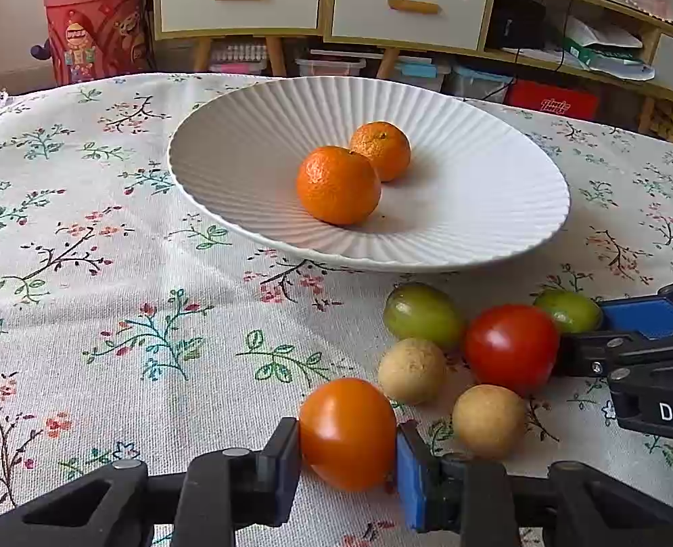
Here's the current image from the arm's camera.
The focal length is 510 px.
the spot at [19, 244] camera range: 232 mm
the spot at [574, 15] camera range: 1179 mm
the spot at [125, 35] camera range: 1044 mm
